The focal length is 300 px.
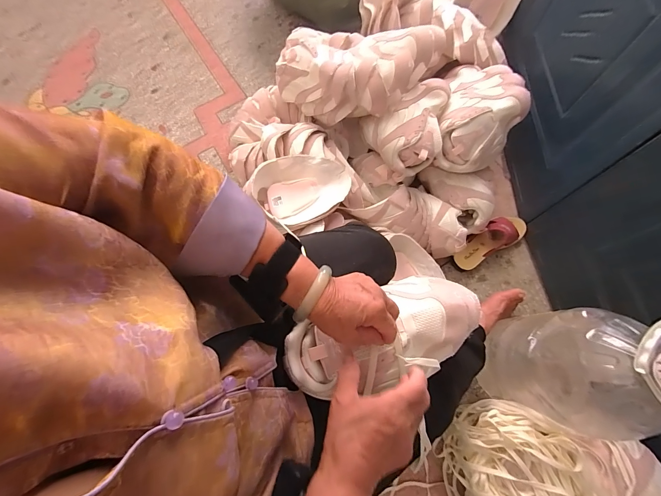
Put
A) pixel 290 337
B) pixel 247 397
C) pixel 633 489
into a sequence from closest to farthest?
1. pixel 247 397
2. pixel 290 337
3. pixel 633 489

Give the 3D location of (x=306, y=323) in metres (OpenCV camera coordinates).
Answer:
(-0.033, 0.104, 0.415)

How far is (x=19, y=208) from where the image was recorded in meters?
0.155

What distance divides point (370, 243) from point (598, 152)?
0.509 metres

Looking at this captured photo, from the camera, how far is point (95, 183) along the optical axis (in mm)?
210

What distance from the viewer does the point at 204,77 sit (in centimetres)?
106.9

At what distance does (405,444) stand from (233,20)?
4.682 ft

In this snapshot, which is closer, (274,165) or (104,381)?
(104,381)

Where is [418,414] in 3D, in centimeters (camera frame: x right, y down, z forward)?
(8.7, 16.3, 29.5)

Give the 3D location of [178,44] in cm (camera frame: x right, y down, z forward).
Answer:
(-56.9, -76.4, 113.0)

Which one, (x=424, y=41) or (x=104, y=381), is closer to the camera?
(x=104, y=381)

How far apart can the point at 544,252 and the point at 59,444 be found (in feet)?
2.948

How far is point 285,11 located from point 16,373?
1.372 m

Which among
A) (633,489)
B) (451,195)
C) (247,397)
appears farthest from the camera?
(451,195)

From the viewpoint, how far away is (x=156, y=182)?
24.5 centimetres

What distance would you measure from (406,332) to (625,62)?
2.086ft

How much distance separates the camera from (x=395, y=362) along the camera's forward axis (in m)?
0.376

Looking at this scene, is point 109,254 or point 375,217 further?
point 375,217

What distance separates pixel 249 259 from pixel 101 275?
0.114 meters

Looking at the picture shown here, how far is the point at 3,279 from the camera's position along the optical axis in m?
0.153

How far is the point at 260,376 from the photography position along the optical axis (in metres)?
0.302

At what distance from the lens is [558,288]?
67.6cm

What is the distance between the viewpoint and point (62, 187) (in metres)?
0.190
